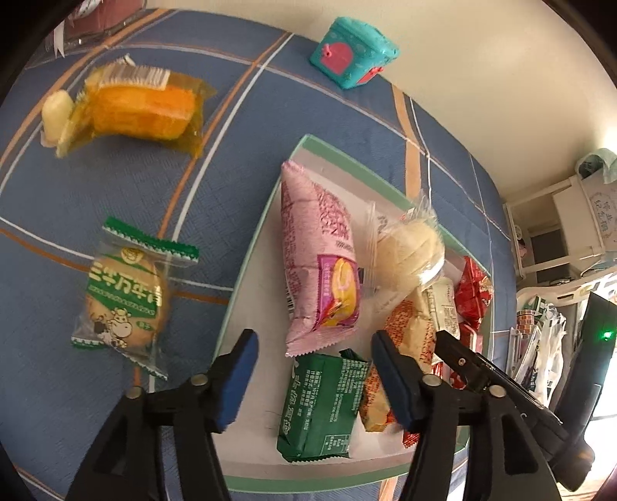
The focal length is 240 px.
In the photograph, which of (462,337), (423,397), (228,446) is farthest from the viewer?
(462,337)

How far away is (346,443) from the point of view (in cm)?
12.3

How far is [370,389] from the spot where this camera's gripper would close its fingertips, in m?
0.055

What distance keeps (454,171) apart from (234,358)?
1.343ft

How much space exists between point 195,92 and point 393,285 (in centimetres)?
18.9

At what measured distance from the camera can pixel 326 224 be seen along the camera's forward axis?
0.126 m

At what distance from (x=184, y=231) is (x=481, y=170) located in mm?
622

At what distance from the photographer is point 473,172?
1.264 feet

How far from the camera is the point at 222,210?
145 millimetres

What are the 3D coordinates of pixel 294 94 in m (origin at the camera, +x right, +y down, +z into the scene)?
(-0.018, -0.177, 0.190)

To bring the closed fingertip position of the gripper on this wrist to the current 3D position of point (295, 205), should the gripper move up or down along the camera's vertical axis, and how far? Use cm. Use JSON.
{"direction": "up", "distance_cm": 7.1}

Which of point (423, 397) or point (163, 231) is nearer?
point (423, 397)

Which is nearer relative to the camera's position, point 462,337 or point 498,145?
point 462,337

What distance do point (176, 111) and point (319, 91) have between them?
17.2 centimetres

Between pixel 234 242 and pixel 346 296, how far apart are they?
7.8 centimetres

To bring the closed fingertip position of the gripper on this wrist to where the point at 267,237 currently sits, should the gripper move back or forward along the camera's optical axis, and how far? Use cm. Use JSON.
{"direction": "forward", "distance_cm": 2.2}

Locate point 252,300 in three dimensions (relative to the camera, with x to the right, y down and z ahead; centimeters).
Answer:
(-3.7, 1.8, 14.1)

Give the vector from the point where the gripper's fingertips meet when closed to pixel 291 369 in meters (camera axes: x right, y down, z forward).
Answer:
(-0.014, 0.030, 0.014)

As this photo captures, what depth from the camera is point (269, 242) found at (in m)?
0.153

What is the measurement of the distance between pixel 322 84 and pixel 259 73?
79mm

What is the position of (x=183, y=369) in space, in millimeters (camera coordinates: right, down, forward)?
(-76, 58, 116)

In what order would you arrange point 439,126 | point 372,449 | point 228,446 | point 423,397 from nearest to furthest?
point 423,397, point 228,446, point 372,449, point 439,126

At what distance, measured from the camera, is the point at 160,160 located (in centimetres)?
12.8

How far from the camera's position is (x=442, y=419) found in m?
0.053

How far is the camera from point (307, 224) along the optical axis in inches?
4.89

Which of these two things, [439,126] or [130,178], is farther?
[439,126]

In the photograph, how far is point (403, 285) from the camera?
0.147 m
